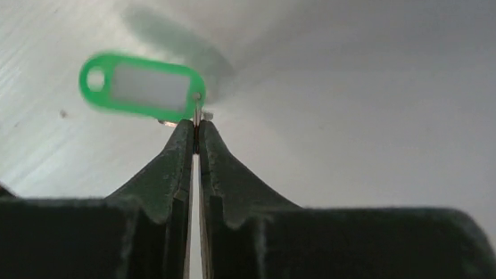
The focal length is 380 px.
Query: Measure the green key for me, longest side.
Result: 5.5 centimetres
Query: Jaw opening for the green key?
Result: 2.3 centimetres
